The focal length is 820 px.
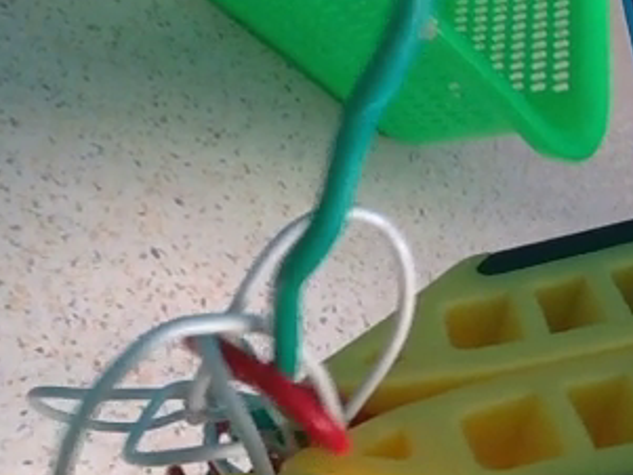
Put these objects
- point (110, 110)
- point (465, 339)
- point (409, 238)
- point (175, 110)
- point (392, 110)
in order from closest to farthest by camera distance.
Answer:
point (465, 339)
point (110, 110)
point (175, 110)
point (392, 110)
point (409, 238)

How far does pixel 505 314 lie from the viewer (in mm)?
120

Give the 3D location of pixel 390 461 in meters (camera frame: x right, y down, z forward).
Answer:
(0.009, 0.027, 0.101)

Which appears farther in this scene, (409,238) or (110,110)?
(409,238)

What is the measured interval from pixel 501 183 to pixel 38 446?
0.36 m

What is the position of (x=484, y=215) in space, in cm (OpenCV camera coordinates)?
(10.3, -1.4, 51.1)

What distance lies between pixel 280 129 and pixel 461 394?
29.3 cm

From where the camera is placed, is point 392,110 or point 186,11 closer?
point 186,11

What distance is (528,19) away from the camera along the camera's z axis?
1.549 feet

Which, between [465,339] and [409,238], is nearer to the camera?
[465,339]

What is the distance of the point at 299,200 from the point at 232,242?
51 millimetres

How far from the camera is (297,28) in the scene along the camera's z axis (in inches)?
14.30

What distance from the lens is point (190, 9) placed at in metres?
0.36

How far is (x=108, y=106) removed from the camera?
31.6 centimetres

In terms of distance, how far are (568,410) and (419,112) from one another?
0.32 m

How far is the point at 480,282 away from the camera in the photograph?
123mm

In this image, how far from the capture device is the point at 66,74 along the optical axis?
0.30 m

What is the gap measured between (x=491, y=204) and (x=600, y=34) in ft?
0.40

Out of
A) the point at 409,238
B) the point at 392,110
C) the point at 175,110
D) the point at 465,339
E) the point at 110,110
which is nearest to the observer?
the point at 465,339

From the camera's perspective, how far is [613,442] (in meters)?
0.10

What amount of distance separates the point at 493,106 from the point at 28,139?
0.632 feet

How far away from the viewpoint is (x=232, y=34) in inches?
14.89

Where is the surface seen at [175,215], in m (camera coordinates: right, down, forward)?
(-0.057, -0.009, 0.329)
